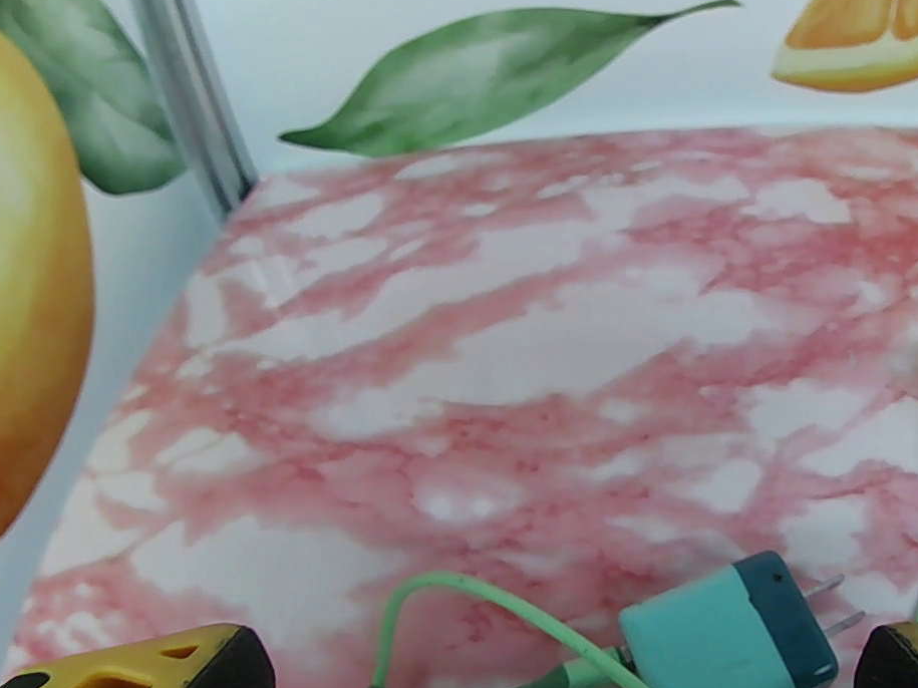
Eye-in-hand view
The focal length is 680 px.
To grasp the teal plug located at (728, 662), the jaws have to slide right.
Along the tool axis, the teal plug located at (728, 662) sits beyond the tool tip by 29mm.
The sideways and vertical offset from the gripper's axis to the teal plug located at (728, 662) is 46mm to the right and 48mm down.
